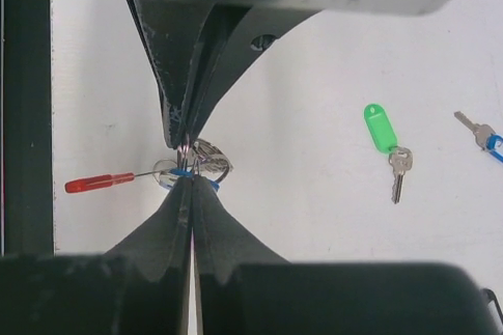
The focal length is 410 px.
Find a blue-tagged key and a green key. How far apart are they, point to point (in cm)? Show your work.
Blue-tagged key: pixel (487, 139), depth ≈ 40.5 cm
Green key: pixel (384, 136), depth ≈ 37.2 cm
Gap in the image plane ≈ 12.2 cm
Depth gap = 40.5 - 37.2 = 3.3 cm
Distance = √(gap in the image plane² + depth gap²) = √(12.2² + 3.3²) = 12.6 cm
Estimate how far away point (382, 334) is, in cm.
3.0
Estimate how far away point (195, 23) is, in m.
0.11
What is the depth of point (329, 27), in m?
0.38
